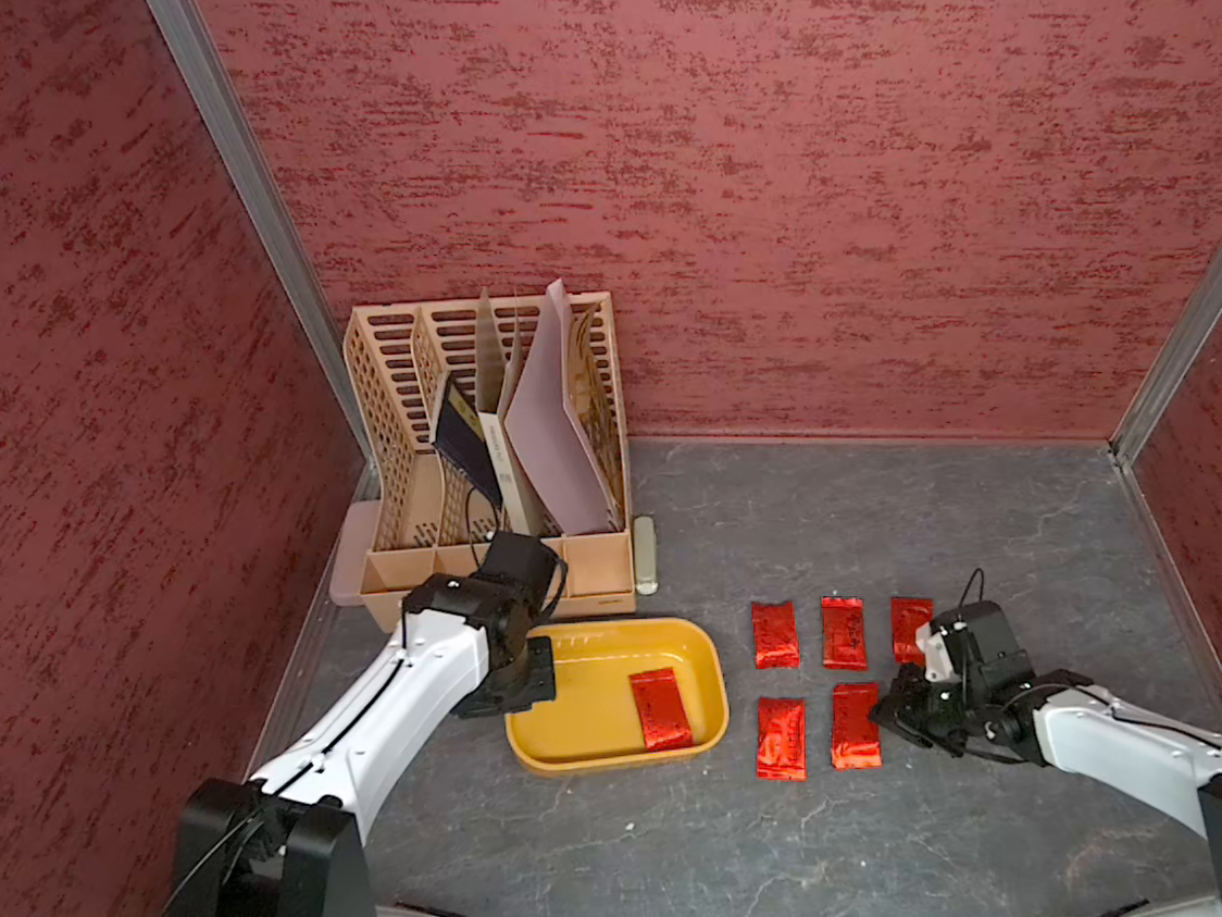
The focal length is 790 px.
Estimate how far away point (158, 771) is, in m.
0.784
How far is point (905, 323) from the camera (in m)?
1.103
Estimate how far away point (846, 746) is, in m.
0.898
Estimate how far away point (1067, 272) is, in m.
1.038
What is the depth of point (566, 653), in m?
0.926
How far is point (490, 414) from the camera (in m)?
0.834
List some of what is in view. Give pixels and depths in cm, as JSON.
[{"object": "dark blue booklet", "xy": [457, 438], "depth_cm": 99.9}, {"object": "beige desk file organizer", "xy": [487, 422], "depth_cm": 84.1}, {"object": "brown cardboard sheet", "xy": [488, 343], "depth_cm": 101.3}]
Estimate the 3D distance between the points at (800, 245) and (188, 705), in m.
0.881
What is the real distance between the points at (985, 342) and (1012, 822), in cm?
64.3
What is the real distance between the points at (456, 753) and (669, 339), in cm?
61.3
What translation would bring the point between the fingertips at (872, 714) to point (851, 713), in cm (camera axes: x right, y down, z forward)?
-2.2, 0.2, 1.2
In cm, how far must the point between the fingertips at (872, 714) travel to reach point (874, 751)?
4.3
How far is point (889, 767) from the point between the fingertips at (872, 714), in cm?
6.5
